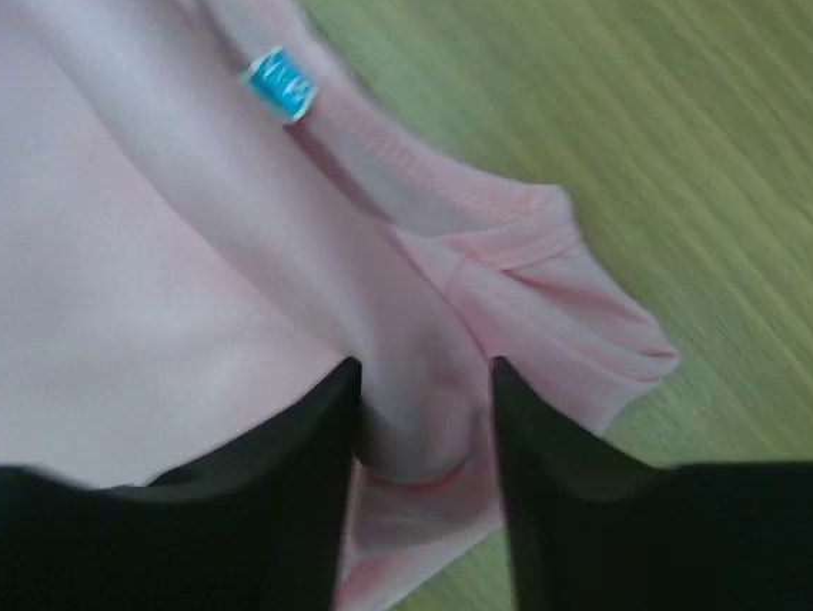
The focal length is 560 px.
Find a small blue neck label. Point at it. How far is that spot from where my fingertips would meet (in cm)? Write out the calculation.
Where the fingertips would meet: at (423, 370), depth: about 14.9 cm
Small blue neck label: at (285, 89), depth: about 16.2 cm
Ahead = object depth - fingertip depth = 16.2 - 14.9 = 1.3 cm
Right of the fingertips: about -4.0 cm
Down from the fingertips: about -7.9 cm
Total distance = sqrt(ahead^2 + right^2 + down^2) = sqrt(1.3^2 + (-4.0)^2 + (-7.9)^2) = 8.9 cm
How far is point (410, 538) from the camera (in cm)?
17.7
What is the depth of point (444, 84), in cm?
16.6
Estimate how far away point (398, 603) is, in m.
0.19
